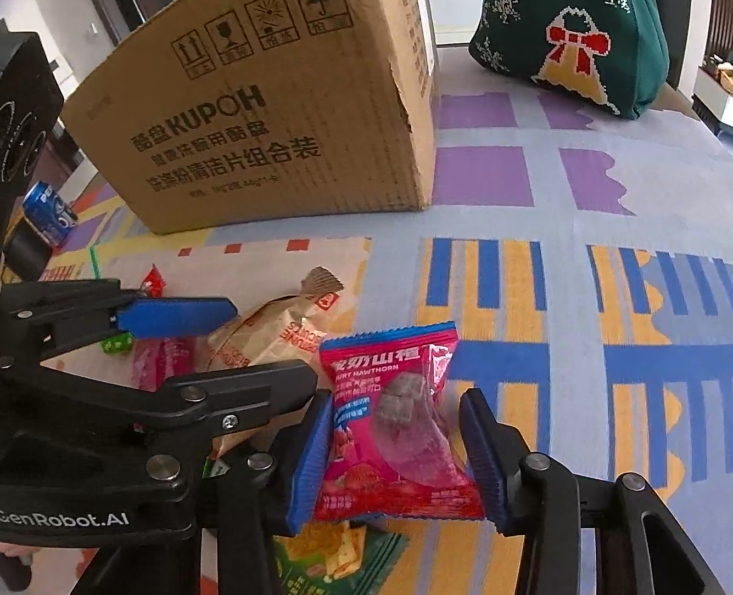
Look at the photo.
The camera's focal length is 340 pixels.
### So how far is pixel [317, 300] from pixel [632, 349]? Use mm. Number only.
134

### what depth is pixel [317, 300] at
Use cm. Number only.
11.8

